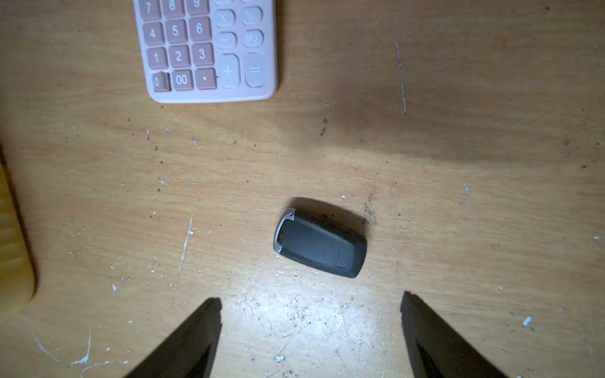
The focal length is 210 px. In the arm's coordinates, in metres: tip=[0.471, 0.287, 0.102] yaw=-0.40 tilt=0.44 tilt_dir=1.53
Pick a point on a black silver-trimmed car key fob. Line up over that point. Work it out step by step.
Black silver-trimmed car key fob: pixel (328, 247)
Spot straight below the gripper: (322, 250)
Offset right in the image ≈ 0.006 m
Offset up in the image ≈ 0.002 m
Image right, in the arm's axes = (cos(yaw), sin(yaw)) = (cos(-0.40), sin(-0.40)) = (0.921, -0.389)
Image up, in the arm's axes = (-sin(yaw), cos(yaw)) = (0.389, 0.921)
Move = offset right × image right + offset up × image up = 0.006 × (0.921, -0.389) + 0.002 × (0.389, 0.921) = (0.006, 0.000) m
New position = tip + move = (0.471, 0.287) + (0.006, 0.000) = (0.477, 0.287) m
Length of the move = √(0.006² + 0.000²) = 0.006 m
Lined up before the move (within 0.02 m)? 0.006 < 0.02, so yes
